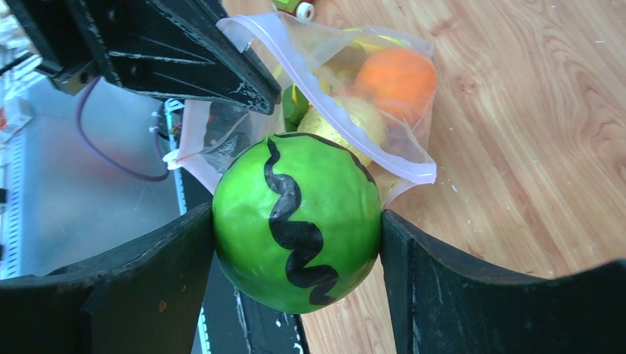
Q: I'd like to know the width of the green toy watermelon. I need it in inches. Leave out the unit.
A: 2.7
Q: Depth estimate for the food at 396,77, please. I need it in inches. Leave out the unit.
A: 10.8
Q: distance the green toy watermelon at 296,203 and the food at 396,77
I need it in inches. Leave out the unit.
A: 7.9
